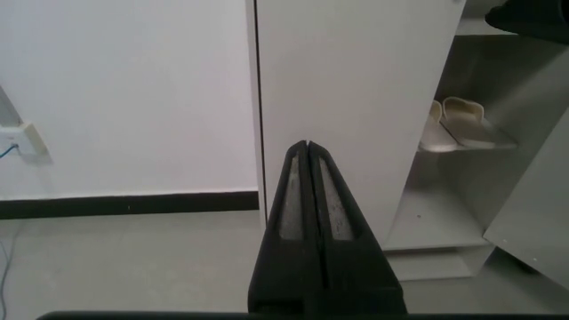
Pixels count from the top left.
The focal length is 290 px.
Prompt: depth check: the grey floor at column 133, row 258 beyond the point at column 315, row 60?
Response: yes

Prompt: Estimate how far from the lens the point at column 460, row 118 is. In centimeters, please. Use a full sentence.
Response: From where the picture was taken, the point at column 460, row 118 is about 54.7 centimetres away.

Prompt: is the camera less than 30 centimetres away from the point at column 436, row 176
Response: no

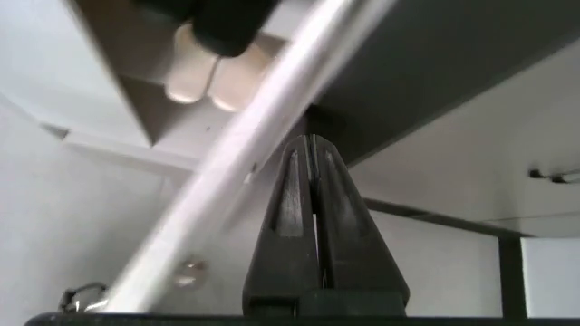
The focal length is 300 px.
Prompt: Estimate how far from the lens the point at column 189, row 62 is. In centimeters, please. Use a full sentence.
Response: From where the picture was taken, the point at column 189, row 62 is about 57.3 centimetres away.

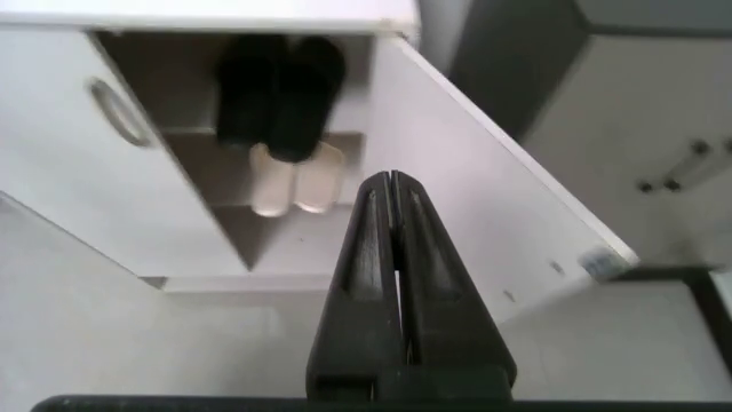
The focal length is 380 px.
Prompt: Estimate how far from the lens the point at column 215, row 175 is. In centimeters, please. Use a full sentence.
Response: From where the picture was taken, the point at column 215, row 175 is about 72.6 centimetres away.

